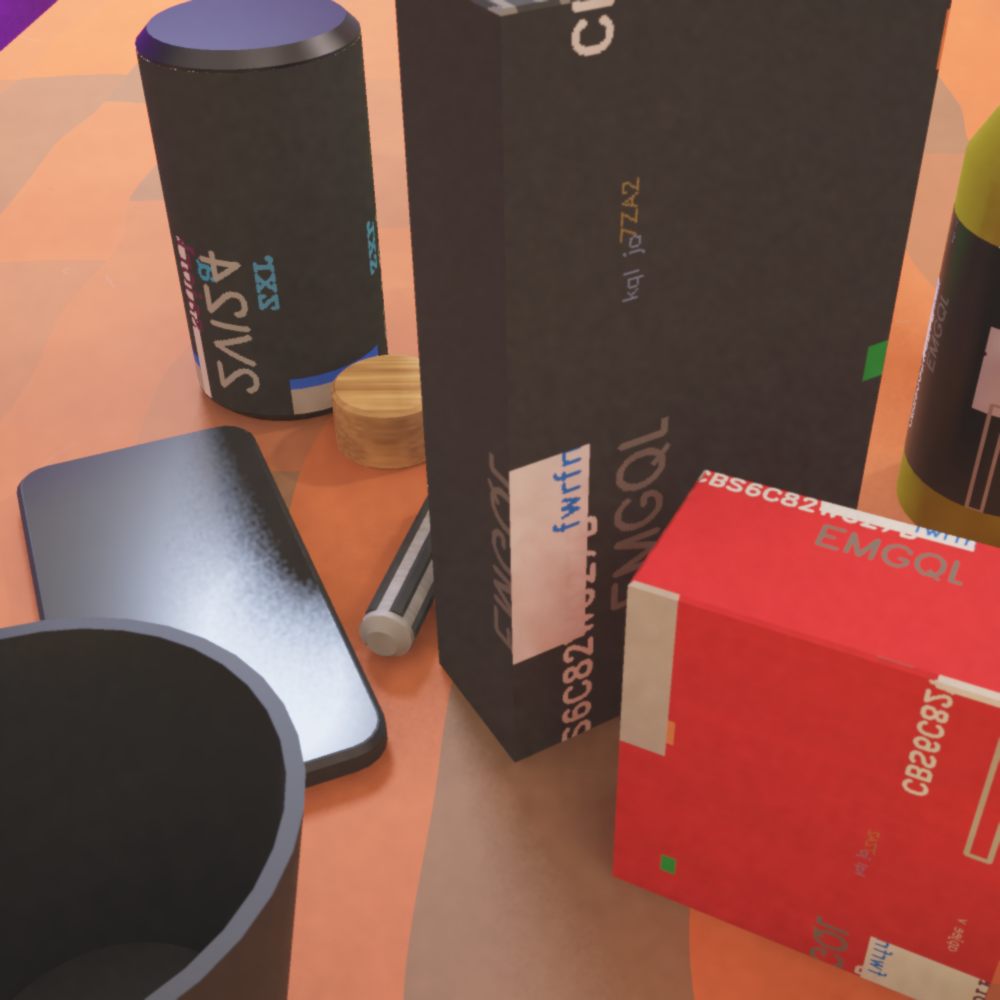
The spot at pixel [979, 409] sits deeper in the scene than the spot at pixel [786, 38], by 0.108 meters.
The range from the camera to the cylinder at [380, 412] is 0.387 meters.
Of the can at [267, 196] and the spot at pixel [611, 500], nearest the camera position is the spot at pixel [611, 500].
